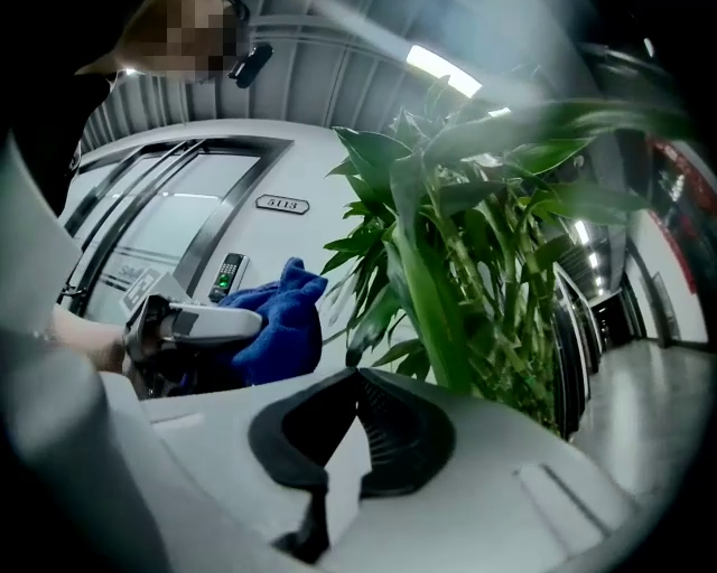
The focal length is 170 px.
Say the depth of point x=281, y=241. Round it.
approximately 65 centimetres

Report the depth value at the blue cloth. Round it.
approximately 11 centimetres

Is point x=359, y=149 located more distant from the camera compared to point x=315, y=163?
no

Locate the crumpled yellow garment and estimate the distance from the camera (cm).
This image doesn't seem to have a crumpled yellow garment in it.

